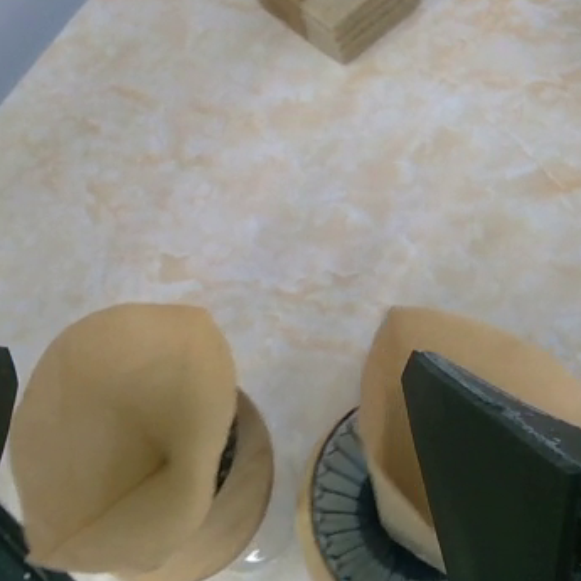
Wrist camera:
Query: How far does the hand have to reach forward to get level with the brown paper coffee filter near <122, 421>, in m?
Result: 0.07 metres
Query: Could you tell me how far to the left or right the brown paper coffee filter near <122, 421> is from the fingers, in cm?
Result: left 5 centimetres
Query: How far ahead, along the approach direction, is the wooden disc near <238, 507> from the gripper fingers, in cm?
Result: 4 centimetres
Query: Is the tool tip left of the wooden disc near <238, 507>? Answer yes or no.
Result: yes
